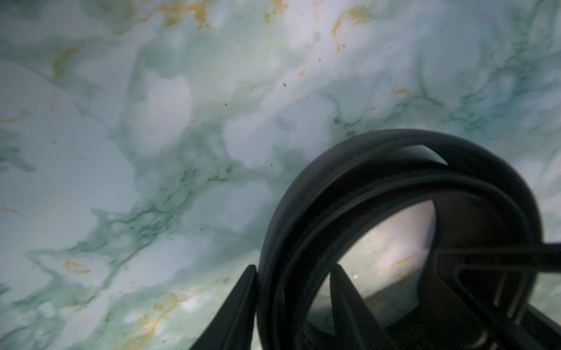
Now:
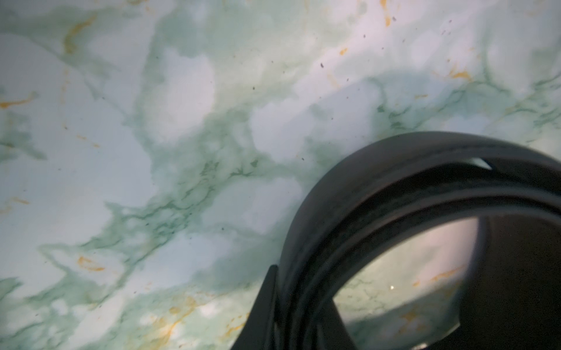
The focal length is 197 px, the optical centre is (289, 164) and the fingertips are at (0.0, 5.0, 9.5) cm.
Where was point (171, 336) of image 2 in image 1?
[155, 331]
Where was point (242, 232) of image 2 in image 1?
[219, 231]
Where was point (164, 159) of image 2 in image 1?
[146, 168]
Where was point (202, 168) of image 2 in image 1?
[182, 175]
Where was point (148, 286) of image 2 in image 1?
[132, 285]
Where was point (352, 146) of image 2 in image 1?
[314, 152]
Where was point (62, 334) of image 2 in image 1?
[49, 336]
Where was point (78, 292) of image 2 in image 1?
[65, 295]
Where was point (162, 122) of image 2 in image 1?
[144, 135]
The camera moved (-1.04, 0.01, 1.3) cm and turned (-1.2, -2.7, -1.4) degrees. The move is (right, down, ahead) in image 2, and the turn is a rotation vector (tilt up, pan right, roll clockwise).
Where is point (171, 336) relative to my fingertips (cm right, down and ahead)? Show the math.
In image 1: (155, 331)
Lens distortion: small
With the camera's turn undone = (155, 331) rotated by (1.2, 2.7, 1.4) degrees = (166, 316)
Shift in y = 316 − 336 = -20 px
Pixels from centre = 316 − 164 = 152 px
Depth = (focal length × move down − pixels from centre × move ahead) ÷ shift = (197 × 0.01 − 152 × 1.3) ÷ (-20) = (1.97 − 197.6) ÷ (-20) = -195.63 ÷ (-20) = 9.8 cm
Right of the camera ≈ -5.9 cm
Down from the camera ≈ 8.0 cm
From the fingertips = (right, down, depth) − fingertips = (-5.9, 8.0, 9.8) − (0.0, 5.0, 9.5) = (-5.9, 3.0, 0.3) cm
Would the fingertips close on that exact spot? no
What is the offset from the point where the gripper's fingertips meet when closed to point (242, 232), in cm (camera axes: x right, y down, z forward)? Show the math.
In image 1: (219, 231)
Lens distortion: small
With the camera's turn undone = (219, 231) rotated by (1.2, 2.7, 1.4) degrees = (228, 224)
Shift in x = 228 − 242 = -14 px
Pixels from centre = 228 − 289 = -61 px
Depth = (focal length × move right − pixels from centre × move ahead) ÷ shift = (197 × (-1.04) − (-61) × 1.3) ÷ (-14) = (-204.88 − (-79.3)) ÷ (-14) = -125.58 ÷ (-14) = 9.0 cm
Right of the camera ≈ -2.2 cm
Down from the camera ≈ 2.9 cm
From the fingertips = (right, down, depth) − fingertips = (-2.2, 2.9, 9.0) − (0.0, 5.0, 9.5) = (-2.2, -2.1, -0.5) cm
Would the fingertips close on that exact spot? no
